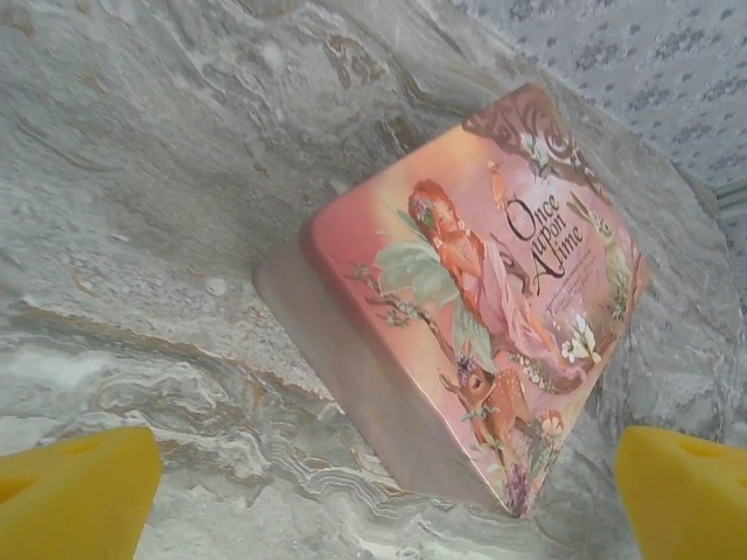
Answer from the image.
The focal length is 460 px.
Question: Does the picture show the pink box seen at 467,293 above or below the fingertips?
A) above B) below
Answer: A

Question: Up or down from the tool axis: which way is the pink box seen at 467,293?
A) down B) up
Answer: A

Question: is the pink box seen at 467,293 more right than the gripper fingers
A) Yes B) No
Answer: A

